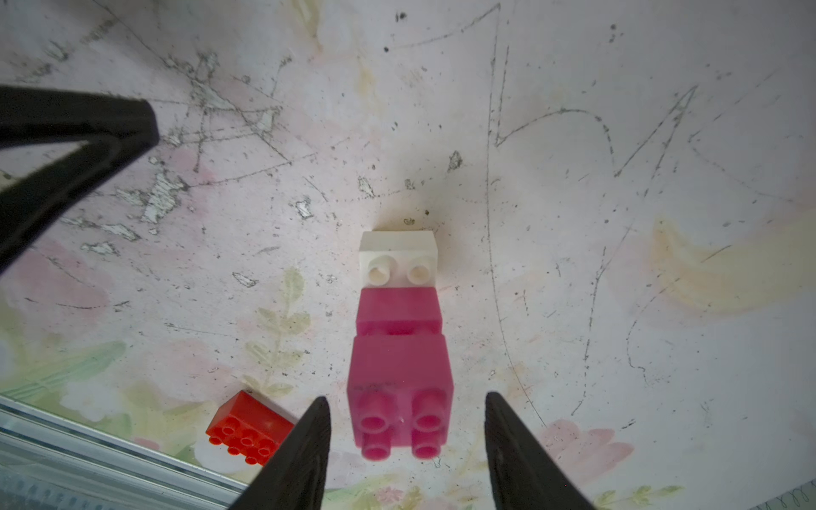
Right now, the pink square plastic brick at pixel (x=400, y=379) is 0.7in from the gripper tips.
